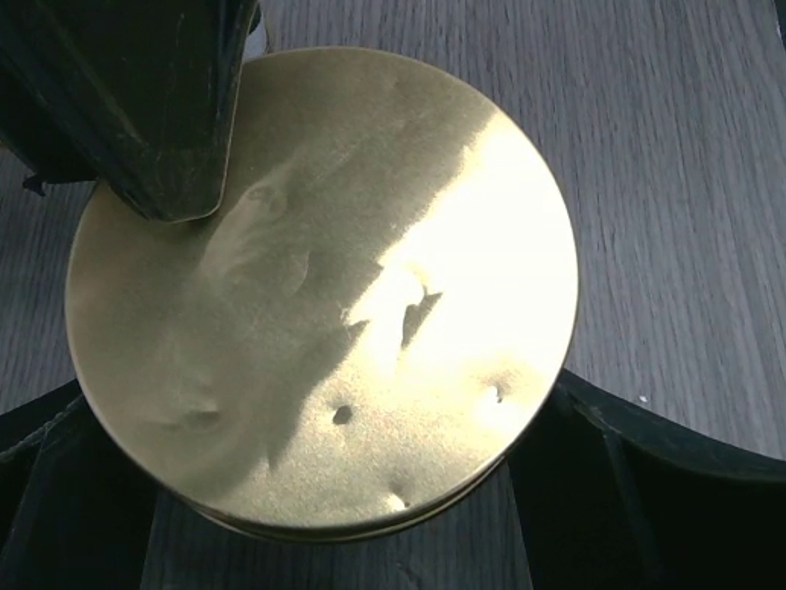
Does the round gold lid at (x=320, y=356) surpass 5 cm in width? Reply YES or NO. YES
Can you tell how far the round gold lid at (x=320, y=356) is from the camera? Roughly 8.7 cm.
